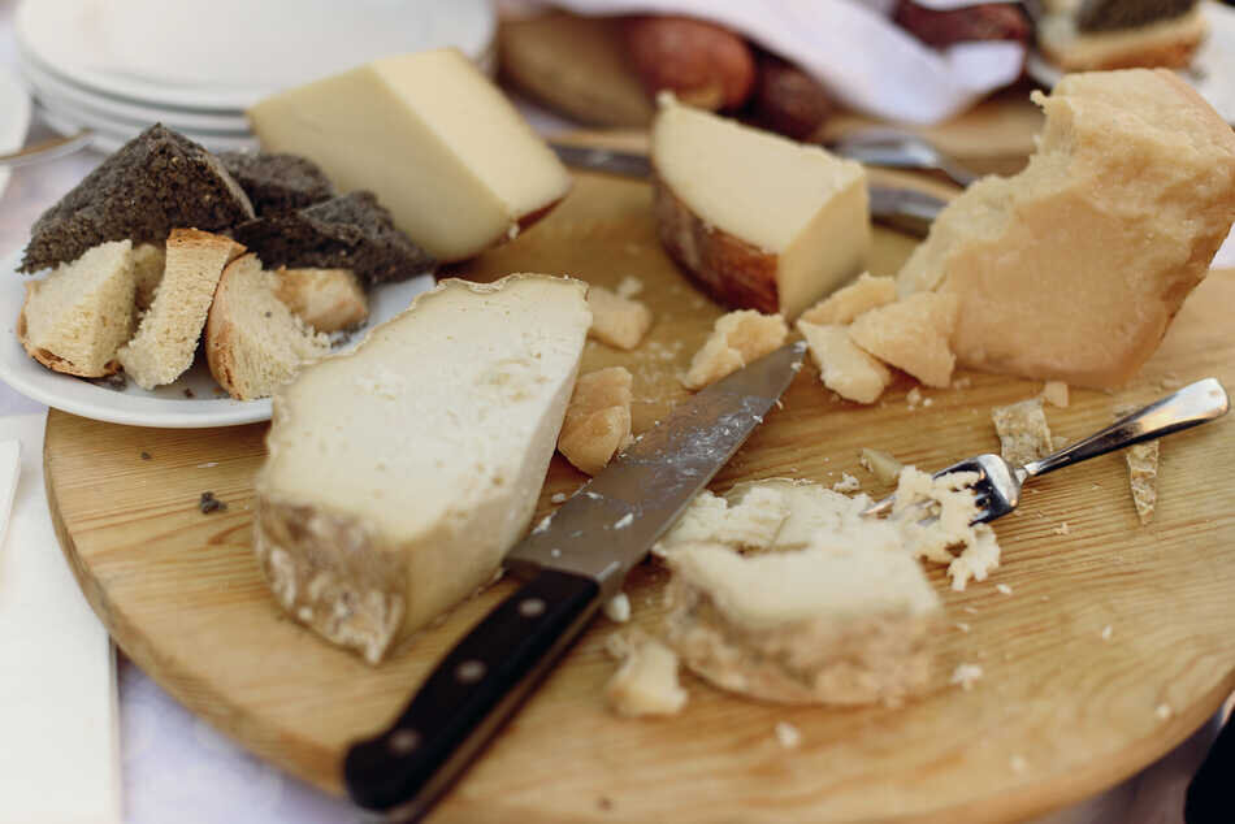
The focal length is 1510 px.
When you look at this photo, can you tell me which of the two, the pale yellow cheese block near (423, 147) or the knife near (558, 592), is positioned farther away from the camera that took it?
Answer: Between the pale yellow cheese block near (423, 147) and the knife near (558, 592), the more distant from the lens is the pale yellow cheese block.
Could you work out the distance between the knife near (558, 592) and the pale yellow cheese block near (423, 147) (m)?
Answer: The distance from the knife near (558, 592) to the pale yellow cheese block near (423, 147) is 0.257 metres.
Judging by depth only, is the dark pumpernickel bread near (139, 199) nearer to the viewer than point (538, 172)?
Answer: Yes.
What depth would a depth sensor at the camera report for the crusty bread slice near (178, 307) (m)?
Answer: The distance between the lens and the crusty bread slice near (178, 307) is 0.595 metres.
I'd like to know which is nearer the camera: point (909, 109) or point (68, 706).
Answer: Of point (909, 109) and point (68, 706), the camera is closer to point (68, 706).
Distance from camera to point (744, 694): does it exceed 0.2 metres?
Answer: Yes.
